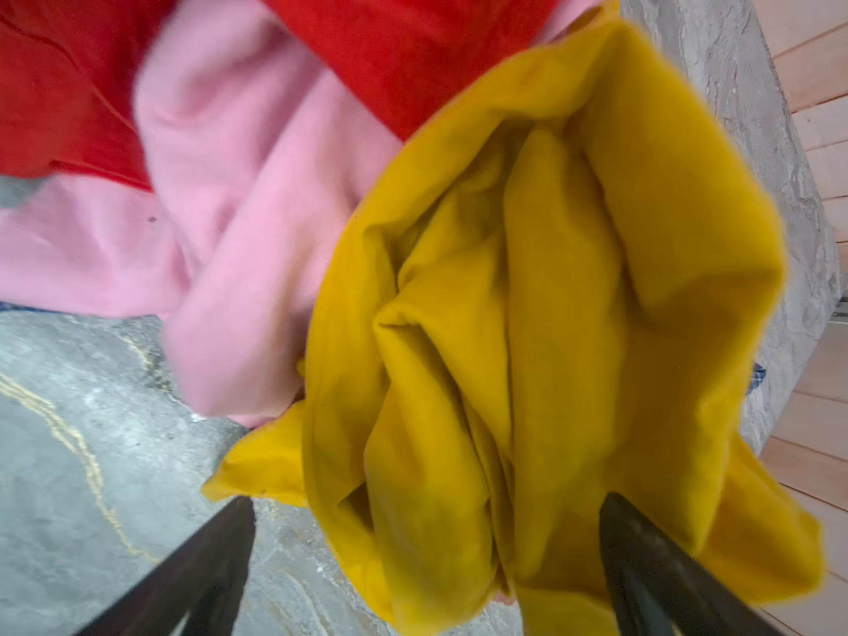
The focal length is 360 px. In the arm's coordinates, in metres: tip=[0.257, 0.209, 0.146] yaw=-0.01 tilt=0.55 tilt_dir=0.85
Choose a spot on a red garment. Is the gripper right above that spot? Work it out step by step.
Red garment: at (406, 51)
Spot straight below the gripper: (422, 514)
Gap right in the image ~ -0.005 m
Gap up in the image ~ 0.109 m
Image right, in the arm's axes = (cos(yaw), sin(yaw)) = (cos(-0.01), sin(-0.01)) = (1.000, -0.010)
Image up, in the arm's axes = (-sin(yaw), cos(yaw)) = (0.010, 1.000)
Move = gap right * image right + gap up * image up = -0.005 * (1.000, -0.010) + 0.109 * (0.010, 1.000) = (-0.004, 0.109) m
New position = tip + move = (0.257, 0.209) + (-0.004, 0.109) = (0.253, 0.318) m
Distance to move = sqrt((-0.004)**2 + 0.109**2) = 0.109 m
Lined up (within 0.02 m)? 0.109 >= 0.02, so no
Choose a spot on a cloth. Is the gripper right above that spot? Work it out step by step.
Cloth: at (551, 290)
Spot straight below the gripper: (422, 514)
Gap right in the image ~ 0.029 m
Gap up in the image ~ 0.056 m
Image right, in the arm's axes = (cos(yaw), sin(yaw)) = (cos(-0.01), sin(-0.01)) = (1.000, -0.010)
Image up, in the arm's axes = (-sin(yaw), cos(yaw)) = (0.010, 1.000)
Move = gap right * image right + gap up * image up = 0.029 * (1.000, -0.010) + 0.056 * (0.010, 1.000) = (0.030, 0.056) m
New position = tip + move = (0.257, 0.209) + (0.030, 0.056) = (0.287, 0.265) m
Distance to move = sqrt(0.030**2 + 0.056**2) = 0.064 m
Lined up (within 0.02 m)? 0.064 >= 0.02, so no
